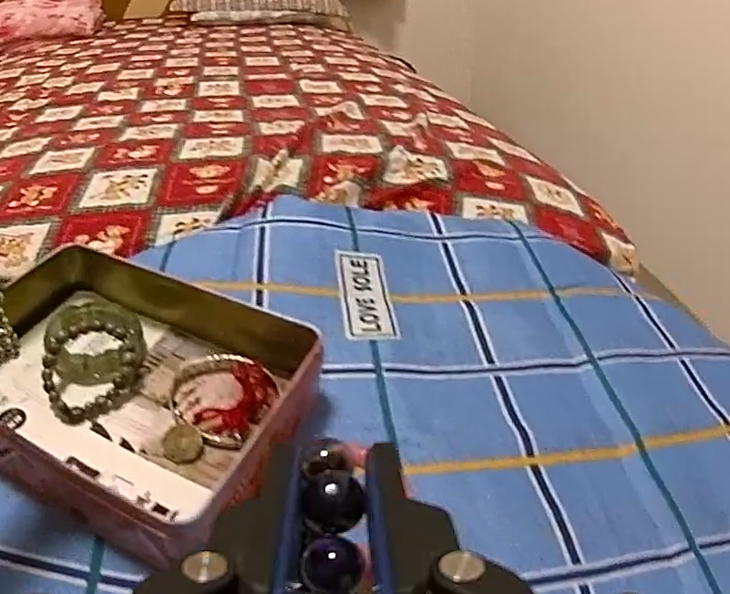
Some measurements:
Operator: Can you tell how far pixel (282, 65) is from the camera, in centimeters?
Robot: 117.6 cm
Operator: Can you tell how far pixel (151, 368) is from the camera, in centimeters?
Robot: 32.6 cm
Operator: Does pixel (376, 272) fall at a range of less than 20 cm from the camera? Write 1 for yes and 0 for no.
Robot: 0
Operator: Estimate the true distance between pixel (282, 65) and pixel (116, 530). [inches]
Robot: 45.3 in
